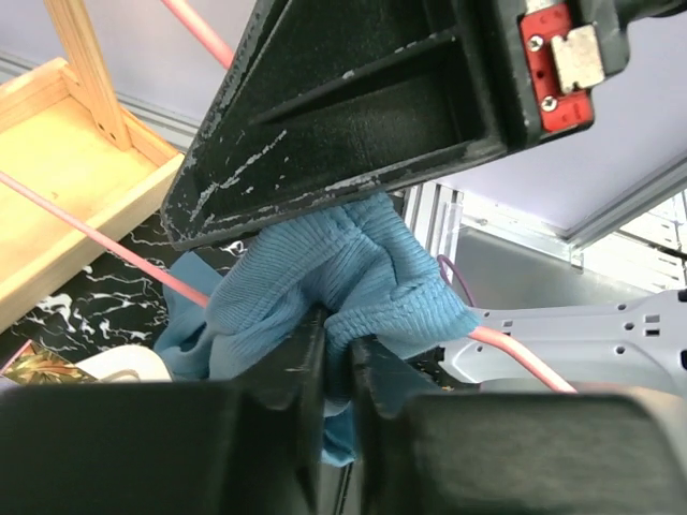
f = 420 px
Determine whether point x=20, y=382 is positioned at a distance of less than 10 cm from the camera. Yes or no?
No
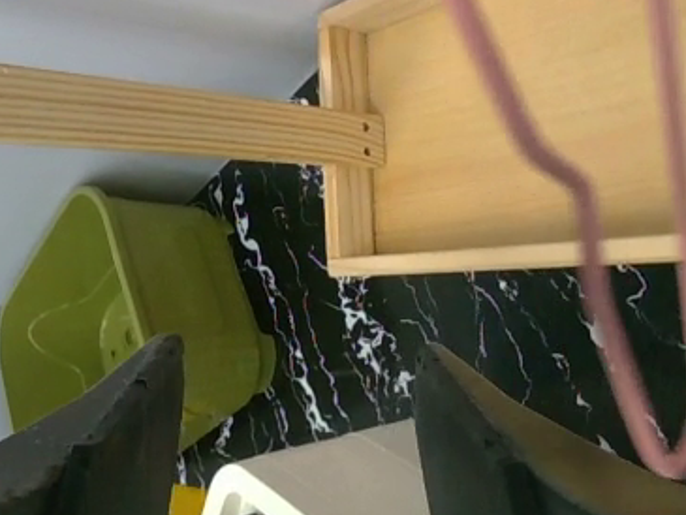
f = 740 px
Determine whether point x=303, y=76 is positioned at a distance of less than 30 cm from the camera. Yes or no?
No
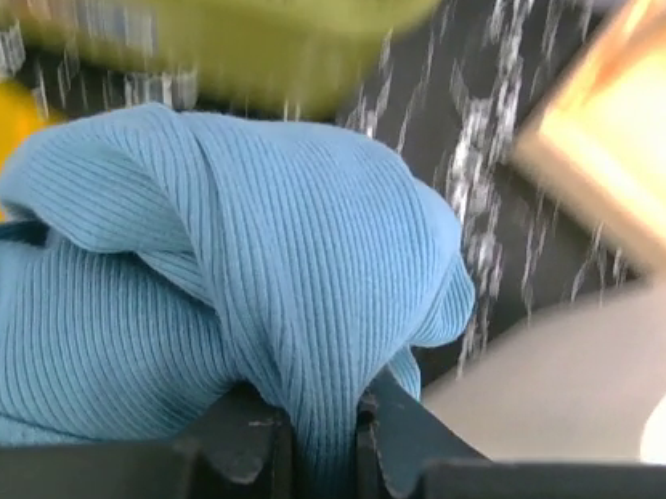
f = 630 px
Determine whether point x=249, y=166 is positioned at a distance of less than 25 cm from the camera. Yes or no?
Yes
